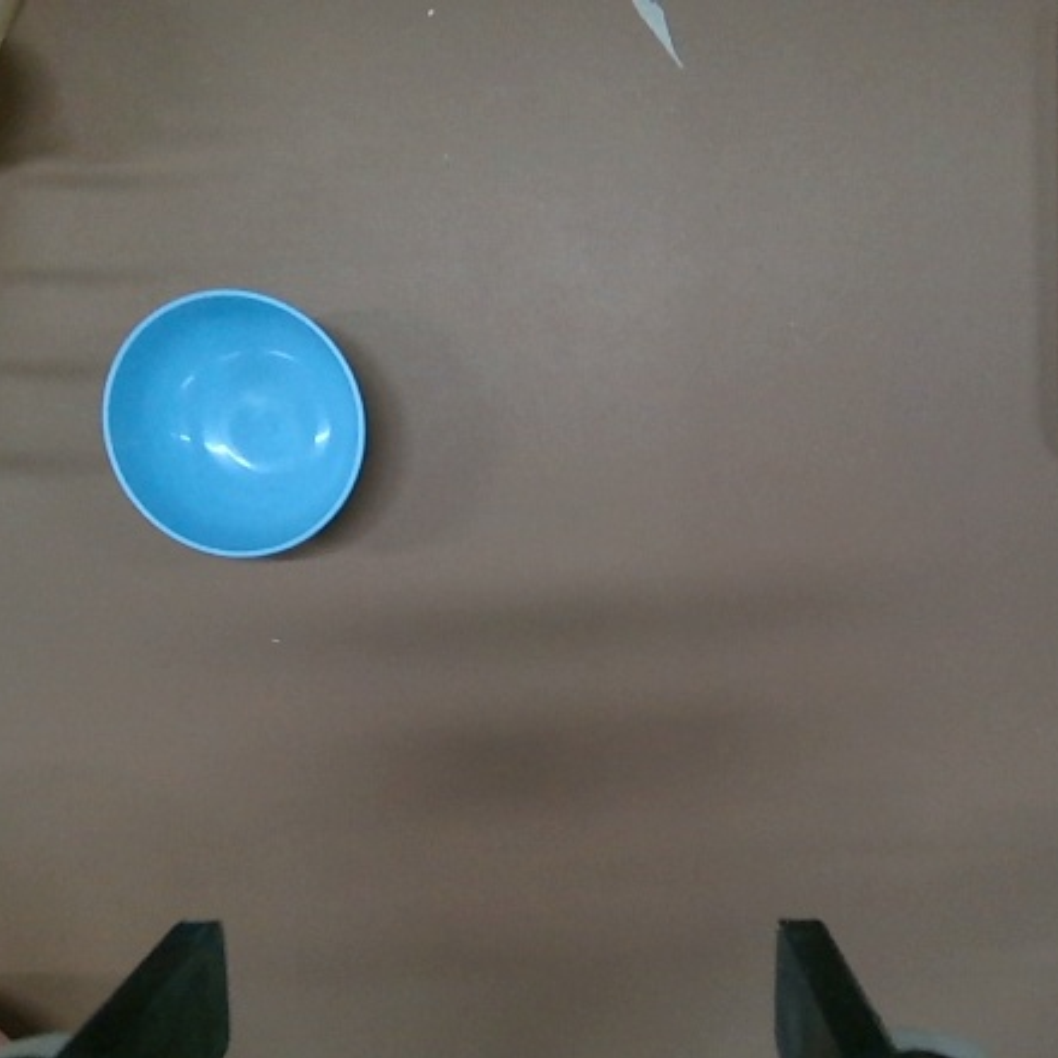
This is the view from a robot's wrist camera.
(1) At what distance from the camera does the blue bowl appear? No need to be exact.
Solution: 51 centimeters.
(2) Ignore everything else; how wide is the blue bowl? No need to be exact.
Solution: 13 centimeters.
